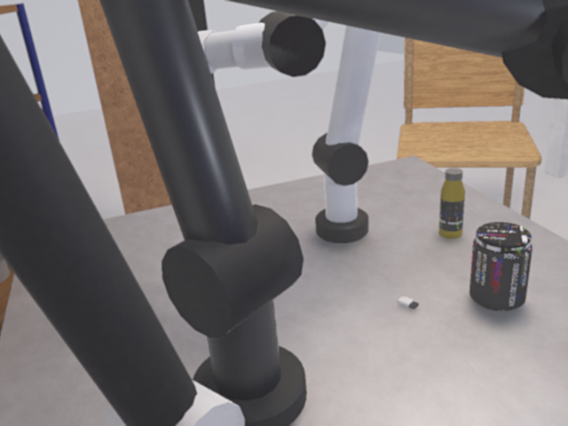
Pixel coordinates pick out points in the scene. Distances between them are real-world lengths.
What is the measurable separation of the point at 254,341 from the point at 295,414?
0.369ft

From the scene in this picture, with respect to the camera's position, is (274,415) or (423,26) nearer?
(423,26)

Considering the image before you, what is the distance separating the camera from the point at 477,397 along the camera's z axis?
0.673 m

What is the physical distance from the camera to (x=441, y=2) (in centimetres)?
47.8

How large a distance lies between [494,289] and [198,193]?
1.575 feet

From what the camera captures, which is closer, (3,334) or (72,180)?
(72,180)

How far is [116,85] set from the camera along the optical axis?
1.950 meters

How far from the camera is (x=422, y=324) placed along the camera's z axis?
31.74 inches

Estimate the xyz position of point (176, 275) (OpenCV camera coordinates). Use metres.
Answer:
(-0.116, 0.067, 0.586)

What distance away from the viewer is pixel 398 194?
1.220 meters

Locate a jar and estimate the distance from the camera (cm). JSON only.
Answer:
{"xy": [500, 265], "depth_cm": 78.4}

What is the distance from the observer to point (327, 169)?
973mm

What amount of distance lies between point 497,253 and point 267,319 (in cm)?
36.2

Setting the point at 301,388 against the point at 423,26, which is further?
the point at 301,388

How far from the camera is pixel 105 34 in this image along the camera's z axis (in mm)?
1873

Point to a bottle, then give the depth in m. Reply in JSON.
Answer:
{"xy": [452, 204], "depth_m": 0.997}

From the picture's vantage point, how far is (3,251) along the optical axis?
29.2 cm

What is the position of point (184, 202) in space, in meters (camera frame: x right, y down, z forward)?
(-0.102, -0.010, 0.558)

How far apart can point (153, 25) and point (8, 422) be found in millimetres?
527
